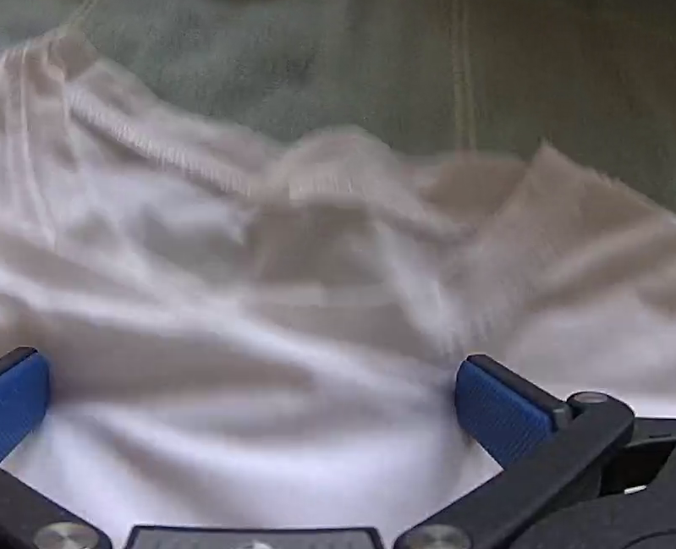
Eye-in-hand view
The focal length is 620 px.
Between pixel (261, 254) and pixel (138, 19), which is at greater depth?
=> Pixel (138, 19) sits farther back.
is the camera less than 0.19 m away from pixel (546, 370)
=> Yes
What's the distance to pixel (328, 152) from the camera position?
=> I'd estimate 0.187 m.
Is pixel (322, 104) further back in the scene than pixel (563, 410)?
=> Yes
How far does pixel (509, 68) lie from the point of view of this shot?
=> Maybe 0.227 m.
